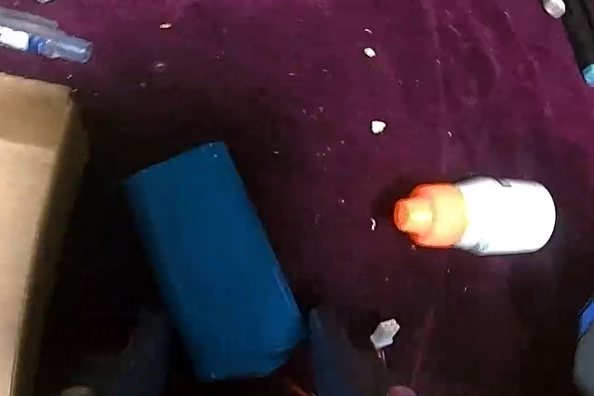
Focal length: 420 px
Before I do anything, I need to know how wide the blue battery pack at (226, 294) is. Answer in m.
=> 0.034 meters
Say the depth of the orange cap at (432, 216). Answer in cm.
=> 12.3 centimeters
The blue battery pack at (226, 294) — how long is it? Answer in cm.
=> 6.8 centimeters
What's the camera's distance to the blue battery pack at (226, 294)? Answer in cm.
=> 11.5 centimeters
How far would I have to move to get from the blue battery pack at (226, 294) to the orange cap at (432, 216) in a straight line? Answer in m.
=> 0.068 meters
